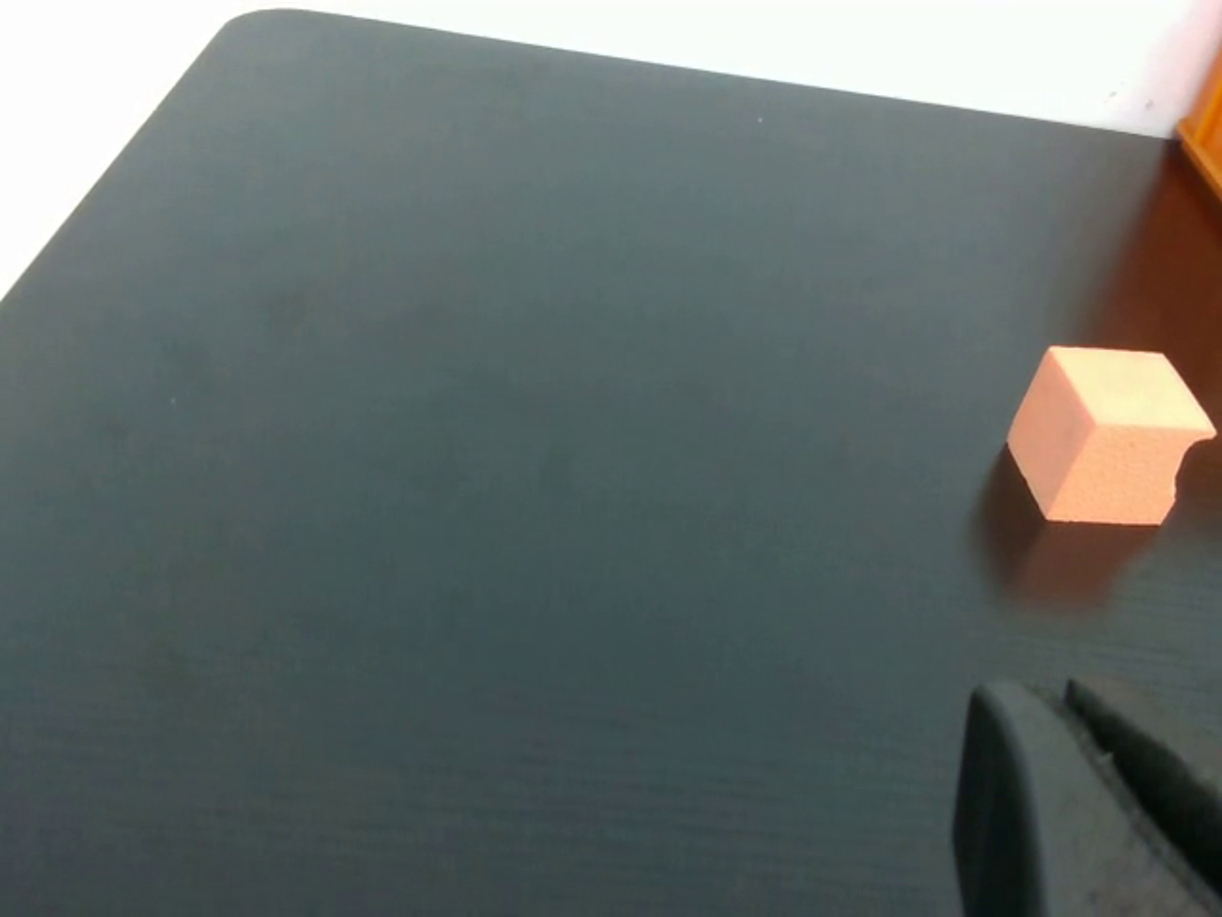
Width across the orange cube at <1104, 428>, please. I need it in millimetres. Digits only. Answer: 53
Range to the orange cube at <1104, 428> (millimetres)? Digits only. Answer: 316
